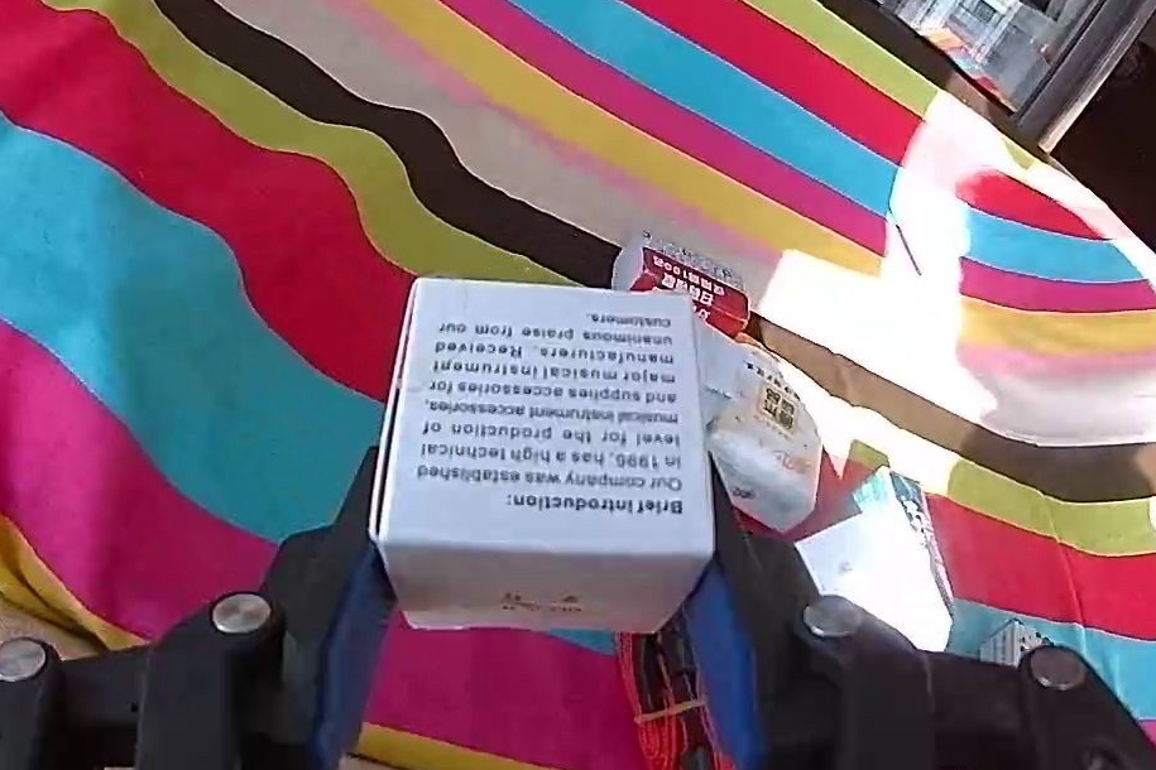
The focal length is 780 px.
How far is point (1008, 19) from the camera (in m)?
0.739
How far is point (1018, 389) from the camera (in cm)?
48.4
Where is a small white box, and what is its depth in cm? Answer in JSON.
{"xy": [550, 451], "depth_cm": 9.2}
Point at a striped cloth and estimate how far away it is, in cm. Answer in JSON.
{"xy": [52, 187], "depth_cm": 17.1}
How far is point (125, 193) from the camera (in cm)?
18.6
